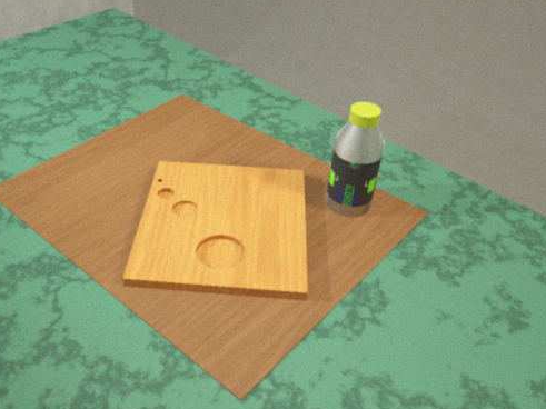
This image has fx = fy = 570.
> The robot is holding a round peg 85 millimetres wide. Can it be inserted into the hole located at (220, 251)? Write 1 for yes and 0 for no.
0
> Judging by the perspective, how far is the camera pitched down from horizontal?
About 39 deg.
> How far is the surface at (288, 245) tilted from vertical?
About 90 deg.
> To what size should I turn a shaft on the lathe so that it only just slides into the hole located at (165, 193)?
About 20 millimetres.
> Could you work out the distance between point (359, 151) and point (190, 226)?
About 193 millimetres.
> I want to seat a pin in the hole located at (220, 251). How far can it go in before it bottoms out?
About 6 millimetres.
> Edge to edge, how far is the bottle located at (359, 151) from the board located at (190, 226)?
About 25 millimetres.
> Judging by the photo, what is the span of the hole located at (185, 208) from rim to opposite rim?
About 29 millimetres.
